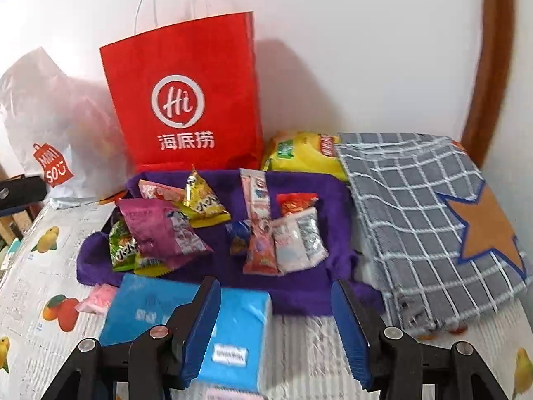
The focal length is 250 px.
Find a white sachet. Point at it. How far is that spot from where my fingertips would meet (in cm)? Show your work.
Where the fingertips would meet: at (277, 288), depth: about 12.9 cm
White sachet: at (298, 240), depth: about 29.6 cm
Ahead = object depth - fingertip depth = 29.6 - 12.9 = 16.7 cm
Right of the fingertips: about 2.6 cm
Down from the fingertips: about -1.1 cm
Total distance = sqrt(ahead^2 + right^2 + down^2) = sqrt(16.7^2 + 2.6^2 + (-1.1)^2) = 16.9 cm
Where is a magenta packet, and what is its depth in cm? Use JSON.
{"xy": [159, 230], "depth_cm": 25.9}
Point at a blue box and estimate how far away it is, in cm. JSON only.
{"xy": [236, 344], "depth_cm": 17.8}
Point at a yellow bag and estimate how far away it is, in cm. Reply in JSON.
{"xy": [300, 155], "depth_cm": 40.1}
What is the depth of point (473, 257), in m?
0.27
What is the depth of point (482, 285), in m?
0.23
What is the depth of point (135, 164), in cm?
39.5
